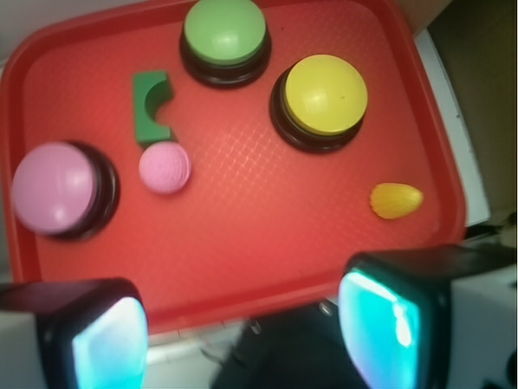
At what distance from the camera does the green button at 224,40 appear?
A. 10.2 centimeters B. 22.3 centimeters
B.

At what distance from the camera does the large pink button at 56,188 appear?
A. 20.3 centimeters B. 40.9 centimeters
A.

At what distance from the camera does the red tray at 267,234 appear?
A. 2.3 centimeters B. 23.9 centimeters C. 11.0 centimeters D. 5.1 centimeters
B.

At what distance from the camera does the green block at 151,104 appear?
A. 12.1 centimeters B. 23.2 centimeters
B.

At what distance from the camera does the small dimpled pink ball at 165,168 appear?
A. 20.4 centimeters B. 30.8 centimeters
A.

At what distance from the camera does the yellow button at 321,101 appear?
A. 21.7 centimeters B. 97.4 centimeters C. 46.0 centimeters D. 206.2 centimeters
A.

